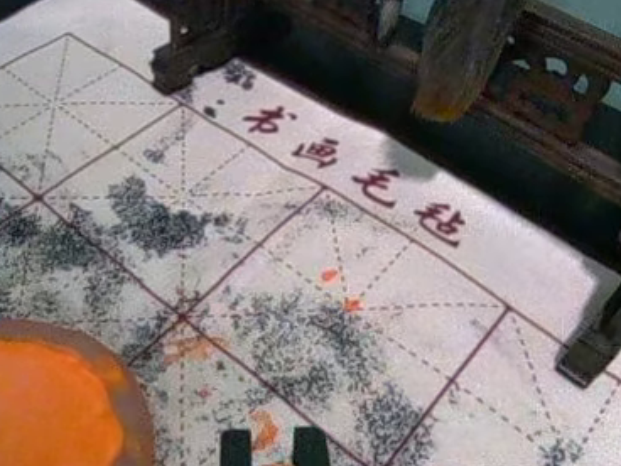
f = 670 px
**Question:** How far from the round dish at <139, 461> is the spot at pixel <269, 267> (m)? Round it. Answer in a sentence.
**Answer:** The straight-line distance between the spot at pixel <269, 267> and the round dish at <139, 461> is 0.10 metres.

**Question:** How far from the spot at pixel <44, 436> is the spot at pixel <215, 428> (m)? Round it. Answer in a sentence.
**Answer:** The straight-line distance between the spot at pixel <215, 428> and the spot at pixel <44, 436> is 0.06 metres.

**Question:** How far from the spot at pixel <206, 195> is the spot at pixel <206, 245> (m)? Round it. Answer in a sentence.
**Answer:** The straight-line distance between the spot at pixel <206, 245> and the spot at pixel <206, 195> is 0.03 metres.

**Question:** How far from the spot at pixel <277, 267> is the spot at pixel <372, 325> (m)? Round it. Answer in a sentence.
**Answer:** The straight-line distance between the spot at pixel <372, 325> and the spot at pixel <277, 267> is 0.05 metres.

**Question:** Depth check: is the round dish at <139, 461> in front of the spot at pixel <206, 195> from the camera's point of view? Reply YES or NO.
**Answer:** YES

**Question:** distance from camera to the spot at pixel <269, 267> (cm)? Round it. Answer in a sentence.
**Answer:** The z-distance from the camera to the spot at pixel <269, 267> is 29 centimetres.

